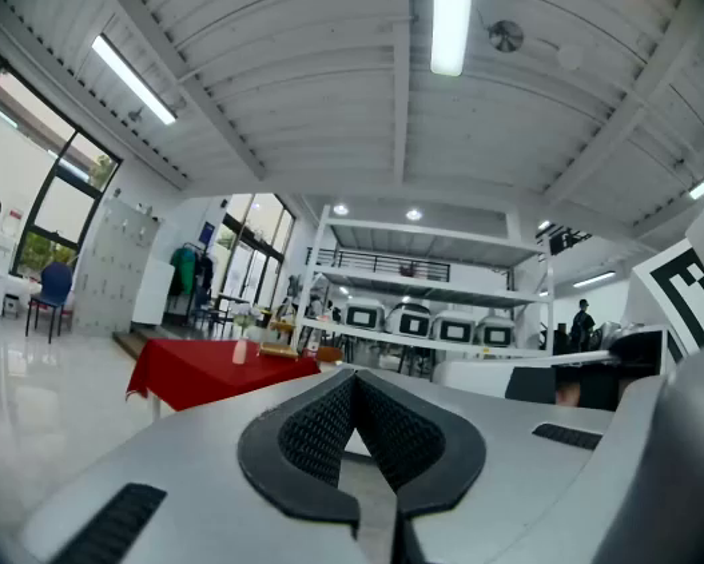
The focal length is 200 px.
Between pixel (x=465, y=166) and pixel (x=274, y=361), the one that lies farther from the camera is pixel (x=465, y=166).
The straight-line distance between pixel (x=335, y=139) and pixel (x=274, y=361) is two hundred fifteen centimetres.
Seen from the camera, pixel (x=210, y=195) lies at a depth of two hundred ninety centimetres.
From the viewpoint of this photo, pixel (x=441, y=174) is two hundred nine centimetres away.
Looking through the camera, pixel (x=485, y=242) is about one hundred forty-one centimetres away.
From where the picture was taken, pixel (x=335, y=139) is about one hundred eighty-seven centimetres away.
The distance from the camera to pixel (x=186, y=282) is three hundred four centimetres.
